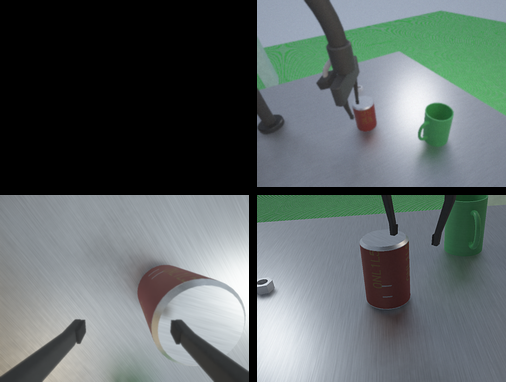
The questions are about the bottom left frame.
- The can at pixel [192, 306] closer than 6 centimetres to the lens? Return a boolean.
- false
- I want to know how far pixel [139, 242] is from the camera. Report lengths in cm. Tell me briefly.
- Roughly 21.2 centimetres from the viewpoint.
- Estimate the distance that separates the can at pixel [192, 306] and pixel [189, 267]. Report lengths in cm. Tell me briefly.
- Around 11.9 centimetres.
